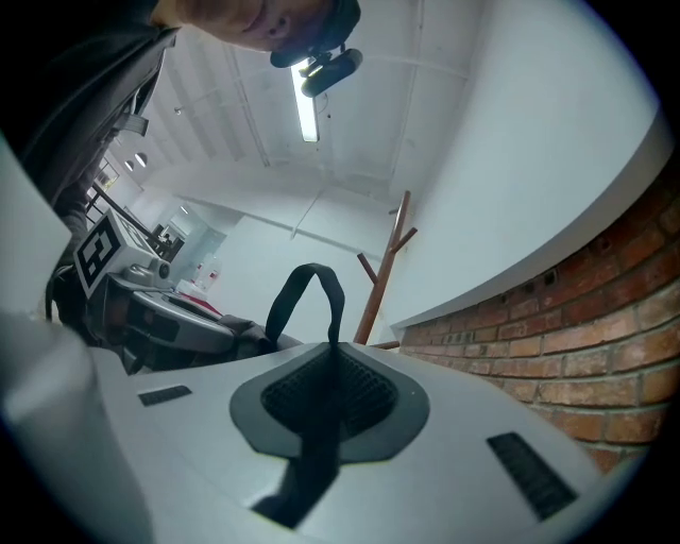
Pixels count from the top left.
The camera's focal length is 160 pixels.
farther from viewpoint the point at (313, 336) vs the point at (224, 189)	the point at (224, 189)
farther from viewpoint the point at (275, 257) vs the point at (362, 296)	the point at (275, 257)
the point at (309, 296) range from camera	1.64 m
